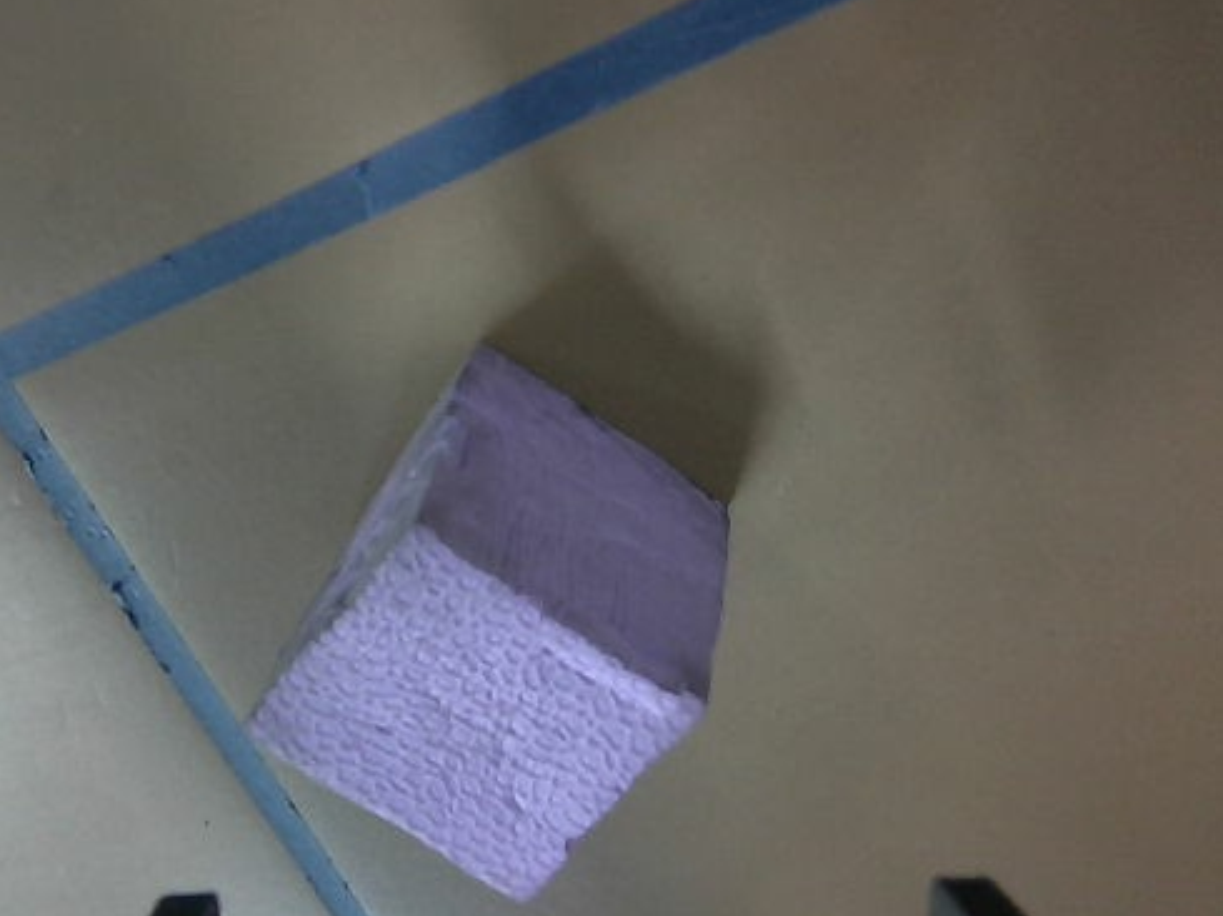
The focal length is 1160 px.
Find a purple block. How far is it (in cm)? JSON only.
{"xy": [501, 656], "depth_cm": 17.2}
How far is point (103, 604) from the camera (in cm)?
26.6
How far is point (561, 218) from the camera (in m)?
0.201
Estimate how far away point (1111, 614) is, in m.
0.218
